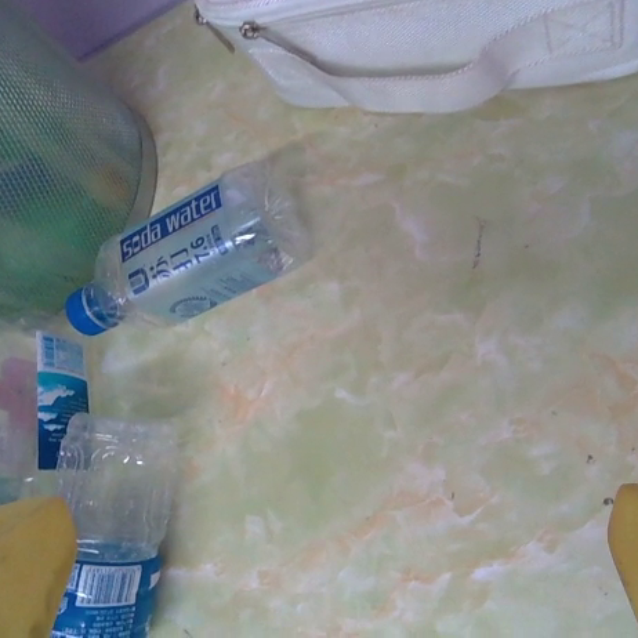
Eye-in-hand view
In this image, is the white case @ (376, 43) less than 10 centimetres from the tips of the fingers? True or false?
False.
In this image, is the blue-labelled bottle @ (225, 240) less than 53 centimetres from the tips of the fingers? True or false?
True.
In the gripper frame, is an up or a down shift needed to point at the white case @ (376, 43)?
Up.
